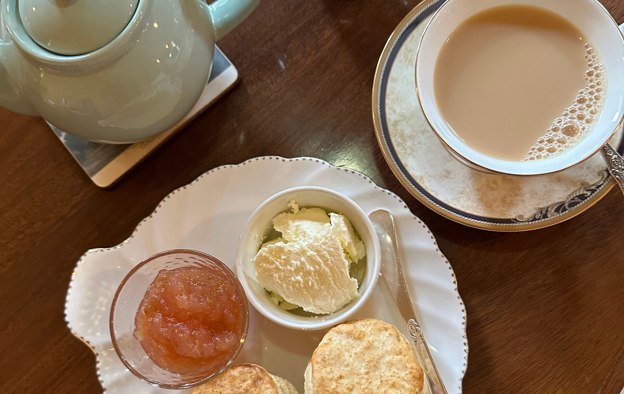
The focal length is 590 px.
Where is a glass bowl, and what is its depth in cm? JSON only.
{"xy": [131, 306], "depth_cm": 29.6}
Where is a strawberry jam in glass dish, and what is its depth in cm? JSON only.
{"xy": [179, 319], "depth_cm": 28.5}
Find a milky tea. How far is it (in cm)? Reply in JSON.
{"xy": [520, 83], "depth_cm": 29.6}
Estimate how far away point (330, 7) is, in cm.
33.0
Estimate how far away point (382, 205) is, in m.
0.31
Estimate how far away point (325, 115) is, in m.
0.33
